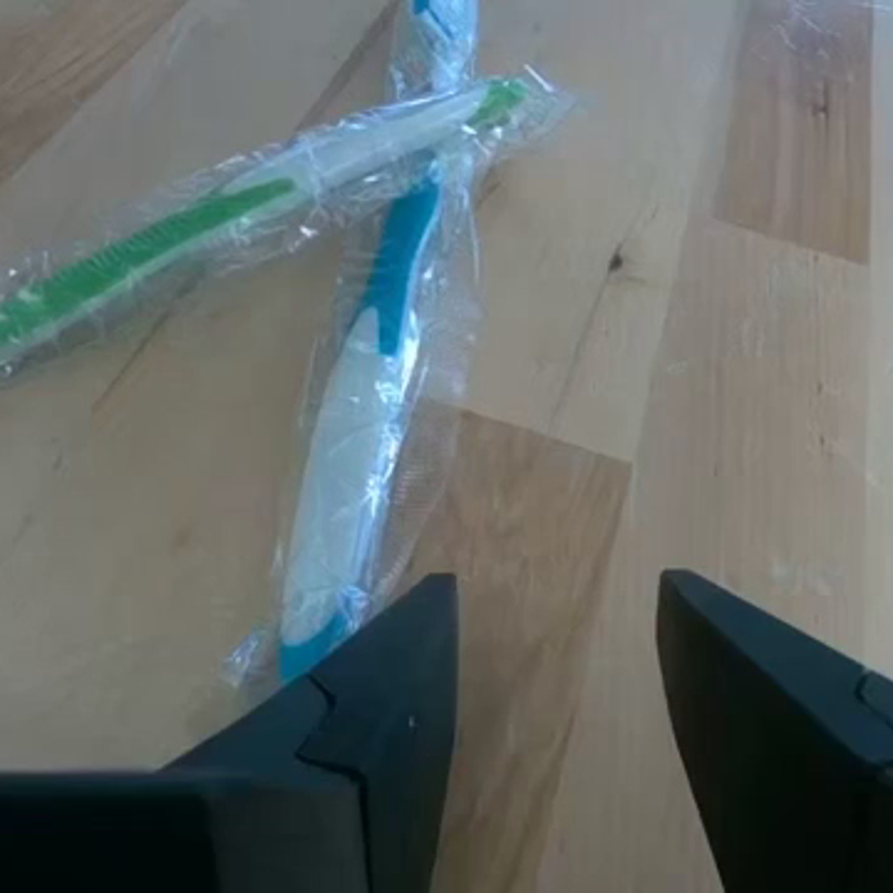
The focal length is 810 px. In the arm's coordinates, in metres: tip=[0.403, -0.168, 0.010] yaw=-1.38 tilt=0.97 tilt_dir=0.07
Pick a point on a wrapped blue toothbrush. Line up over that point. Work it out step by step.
Wrapped blue toothbrush: pixel (353, 447)
Where the gripper would land: (541, 642)
Gap right in the image ~ -0.032 m
Gap up in the image ~ 0.029 m
Image right, in the arm's axes = (cos(yaw), sin(yaw)) = (cos(-1.38), sin(-1.38)) = (0.190, -0.982)
Image up, in the arm's axes = (-sin(yaw), cos(yaw)) = (0.982, 0.190)
Move = gap right * image right + gap up * image up = -0.032 * (0.190, -0.982) + 0.029 * (0.982, 0.190) = (0.022, 0.037) m
Goal = tip + move = (0.403, -0.168) + (0.022, 0.037) = (0.425, -0.131) m
Distance to move = sqrt(0.022**2 + 0.037**2) = 0.043 m
Already lined up (within 0.02 m)? 0.043 >= 0.02, so no
